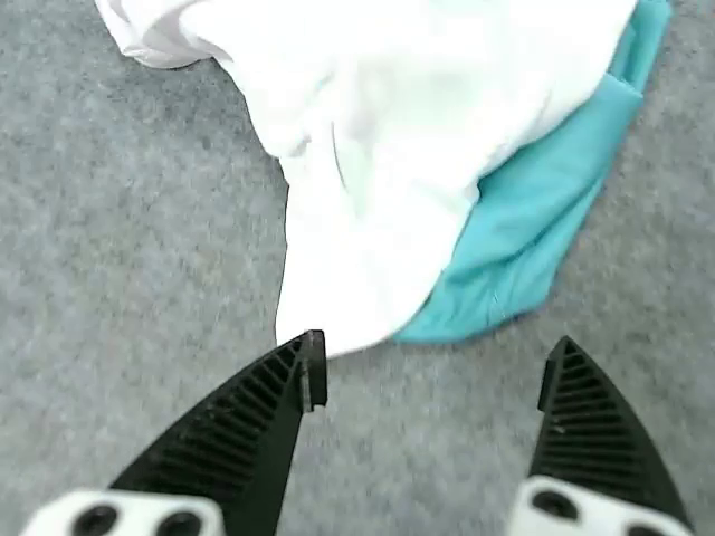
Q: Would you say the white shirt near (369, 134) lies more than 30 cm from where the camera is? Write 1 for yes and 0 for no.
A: 0
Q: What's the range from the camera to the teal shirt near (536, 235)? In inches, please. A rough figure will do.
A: 8 in.
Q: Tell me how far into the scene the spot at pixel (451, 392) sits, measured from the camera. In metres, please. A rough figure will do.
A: 0.23 m.
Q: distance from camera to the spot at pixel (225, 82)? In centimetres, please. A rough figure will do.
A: 23 cm.
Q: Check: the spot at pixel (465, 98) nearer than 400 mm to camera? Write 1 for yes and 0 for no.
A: 1
